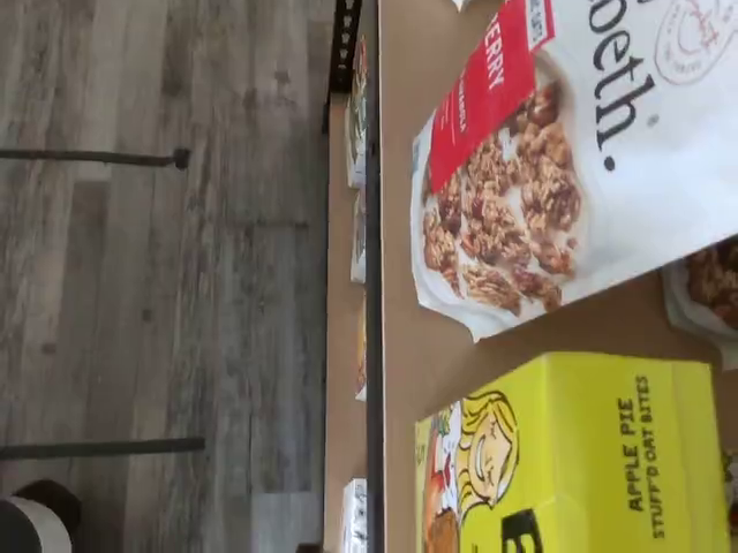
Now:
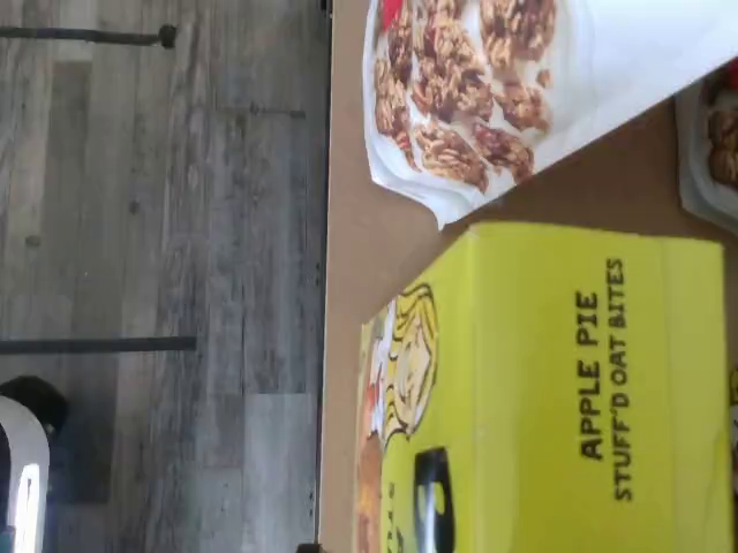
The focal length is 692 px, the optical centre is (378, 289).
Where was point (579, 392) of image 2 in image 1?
[625, 466]
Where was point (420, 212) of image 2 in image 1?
[456, 328]
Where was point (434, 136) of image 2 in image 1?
[479, 274]
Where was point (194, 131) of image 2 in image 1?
[205, 243]
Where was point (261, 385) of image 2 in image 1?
[267, 484]
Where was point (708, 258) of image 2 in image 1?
[702, 373]
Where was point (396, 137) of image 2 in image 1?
[443, 272]
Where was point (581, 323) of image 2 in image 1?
[623, 419]
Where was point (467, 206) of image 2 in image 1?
[502, 325]
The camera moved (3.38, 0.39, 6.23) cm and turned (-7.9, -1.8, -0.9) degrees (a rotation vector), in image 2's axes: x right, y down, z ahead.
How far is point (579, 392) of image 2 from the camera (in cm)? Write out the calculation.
Same point in image 1: (625, 466)
Lens distortion: small
With the camera's turn undone = (625, 466) rotated by (7.9, 1.8, 0.9) degrees = (641, 373)
Parallax in x = 641 − 579 = 62 px
Pixels from centre = 641 − 378 = 263 px
Depth = (focal length × move right − pixels from centre × move ahead) ÷ parallax = (692 × 3.38 − 263 × 6.23) ÷ 62 = (2338.96 − 1638.49) ÷ 62 = 700.47 ÷ 62 = 11.3 cm
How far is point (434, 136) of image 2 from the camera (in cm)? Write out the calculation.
Same point in image 1: (479, 274)
Lens distortion: small
With the camera's turn undone = (479, 274) rotated by (7.9, 1.8, 0.9) degrees = (504, 179)
Parallax in x = 504 − 434 = 70 px
Pixels from centre = 504 − 378 = 126 px
Depth = (focal length × move right − pixels from centre × move ahead) ÷ parallax = (692 × 3.38 − 126 × 6.23) ÷ 70 = (2338.96 − 784.98) ÷ 70 = 1553.98 ÷ 70 = 22.2 cm
